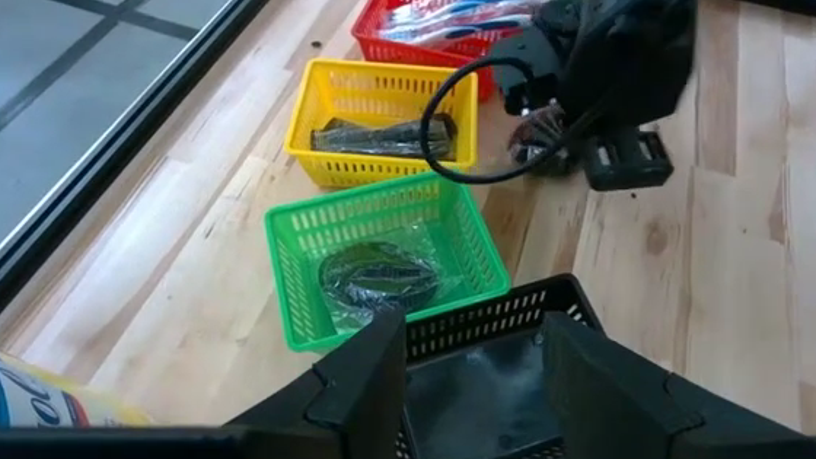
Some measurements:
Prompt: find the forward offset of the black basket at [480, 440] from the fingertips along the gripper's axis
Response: 17 cm

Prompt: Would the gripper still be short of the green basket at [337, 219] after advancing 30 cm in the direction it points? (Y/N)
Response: N

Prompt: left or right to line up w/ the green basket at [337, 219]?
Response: left

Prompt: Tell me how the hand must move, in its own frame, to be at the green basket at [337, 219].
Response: 9 cm to the left / 4 cm down / 26 cm forward

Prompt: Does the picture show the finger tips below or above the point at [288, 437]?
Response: above

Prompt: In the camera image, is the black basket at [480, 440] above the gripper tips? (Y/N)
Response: N

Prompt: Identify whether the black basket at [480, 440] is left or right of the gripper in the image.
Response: right

